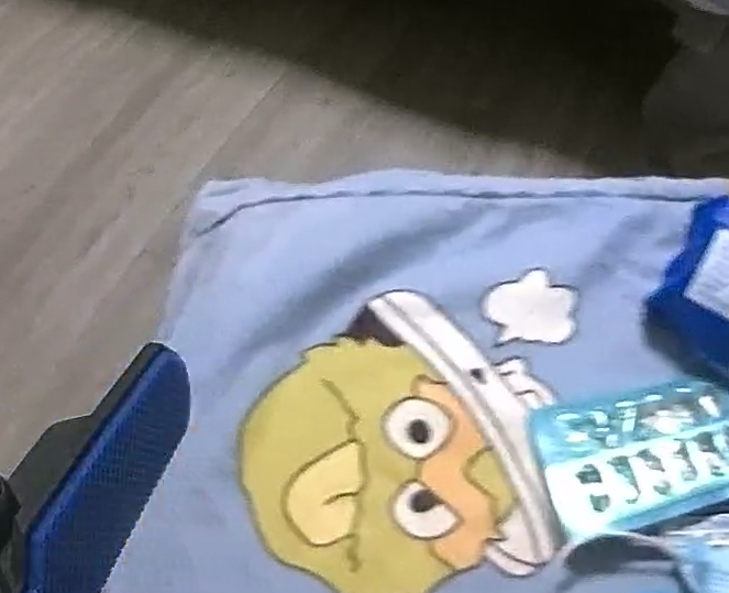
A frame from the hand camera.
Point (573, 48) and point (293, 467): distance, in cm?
Close to 65.9 cm.
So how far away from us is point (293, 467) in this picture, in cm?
The depth is 28.4 cm.
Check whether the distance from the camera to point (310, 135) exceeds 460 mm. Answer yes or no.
yes
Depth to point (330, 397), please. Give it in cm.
It's 30.0 cm away.
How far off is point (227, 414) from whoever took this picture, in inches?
Point (227, 414) sits about 11.6 in away.
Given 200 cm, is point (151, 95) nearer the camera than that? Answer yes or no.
yes
